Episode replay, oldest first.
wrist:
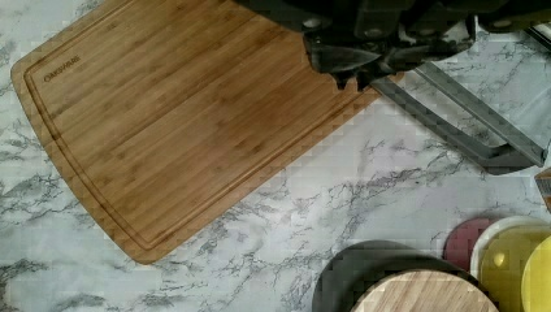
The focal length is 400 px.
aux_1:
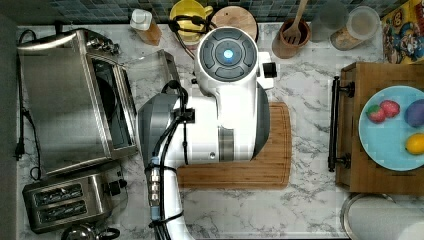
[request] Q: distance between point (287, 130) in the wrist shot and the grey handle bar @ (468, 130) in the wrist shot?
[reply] 228 millimetres.
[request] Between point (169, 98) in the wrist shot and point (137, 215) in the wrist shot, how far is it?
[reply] 144 millimetres.
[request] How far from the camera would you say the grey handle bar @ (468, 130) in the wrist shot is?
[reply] 505 millimetres.
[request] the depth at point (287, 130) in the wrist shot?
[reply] 483 millimetres.
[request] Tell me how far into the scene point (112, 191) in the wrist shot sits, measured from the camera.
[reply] 472 millimetres.
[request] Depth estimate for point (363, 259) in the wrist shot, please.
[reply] 400 millimetres.
